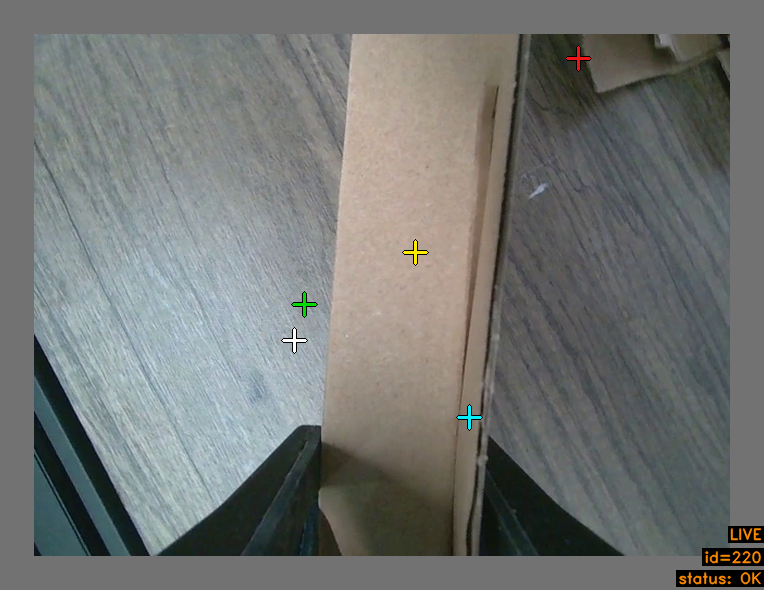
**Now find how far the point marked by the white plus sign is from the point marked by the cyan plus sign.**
15.0cm

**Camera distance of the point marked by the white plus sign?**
21.4cm

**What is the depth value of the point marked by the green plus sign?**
21.4cm

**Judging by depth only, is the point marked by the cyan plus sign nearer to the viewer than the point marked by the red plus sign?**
yes

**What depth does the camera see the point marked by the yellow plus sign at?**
8.3cm

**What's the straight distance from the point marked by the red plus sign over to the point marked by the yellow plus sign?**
20.0cm

